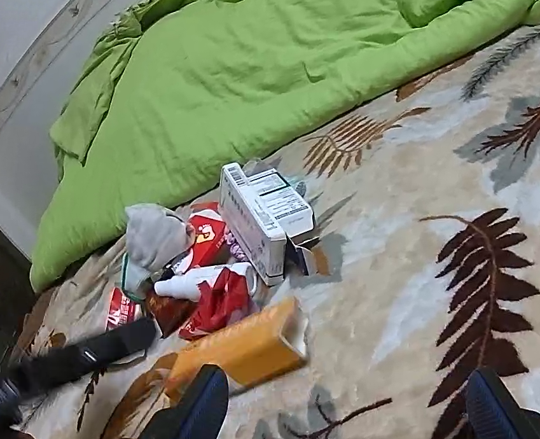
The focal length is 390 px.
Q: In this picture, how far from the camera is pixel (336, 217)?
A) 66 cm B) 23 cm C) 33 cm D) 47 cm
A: C
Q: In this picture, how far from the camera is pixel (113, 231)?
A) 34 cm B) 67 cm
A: B
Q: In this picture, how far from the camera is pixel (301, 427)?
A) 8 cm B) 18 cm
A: B
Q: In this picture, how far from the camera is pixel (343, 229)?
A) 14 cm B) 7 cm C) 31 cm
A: C
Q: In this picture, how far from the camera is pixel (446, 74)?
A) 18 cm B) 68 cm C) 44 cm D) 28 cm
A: C
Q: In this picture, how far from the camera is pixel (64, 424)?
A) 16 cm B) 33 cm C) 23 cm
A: B
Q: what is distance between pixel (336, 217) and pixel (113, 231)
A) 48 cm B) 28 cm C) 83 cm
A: A
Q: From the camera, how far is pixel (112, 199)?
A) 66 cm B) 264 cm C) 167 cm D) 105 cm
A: A
